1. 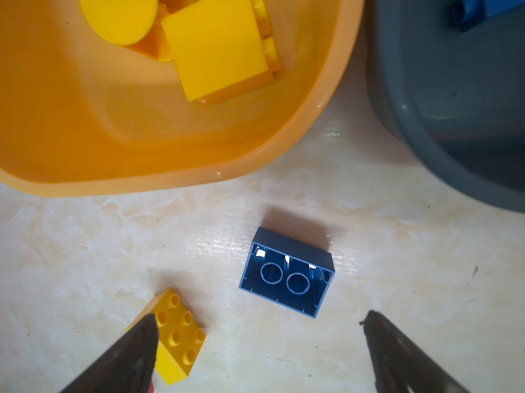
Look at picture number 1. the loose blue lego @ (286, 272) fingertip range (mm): 47
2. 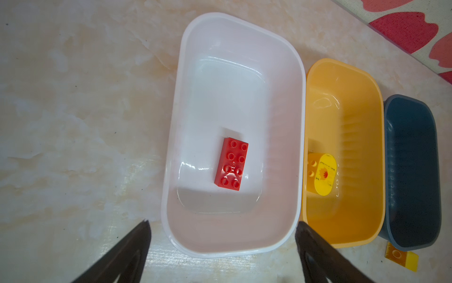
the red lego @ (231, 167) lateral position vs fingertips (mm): 14 to the right
